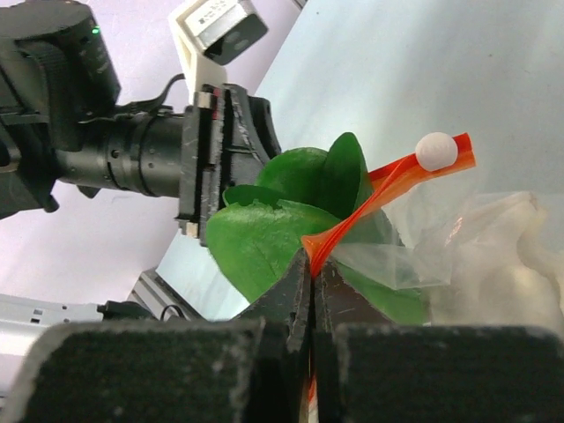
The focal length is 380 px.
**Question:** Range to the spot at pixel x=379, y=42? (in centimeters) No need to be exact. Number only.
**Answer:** 59

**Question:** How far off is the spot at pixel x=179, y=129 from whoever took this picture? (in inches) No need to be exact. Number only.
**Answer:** 10

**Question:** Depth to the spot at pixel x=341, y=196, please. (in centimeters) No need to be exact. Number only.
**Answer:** 18

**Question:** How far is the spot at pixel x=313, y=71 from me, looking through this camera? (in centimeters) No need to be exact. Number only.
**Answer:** 70

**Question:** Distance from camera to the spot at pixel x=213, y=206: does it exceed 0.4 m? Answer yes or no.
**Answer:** no

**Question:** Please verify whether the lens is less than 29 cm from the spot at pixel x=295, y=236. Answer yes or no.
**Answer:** yes

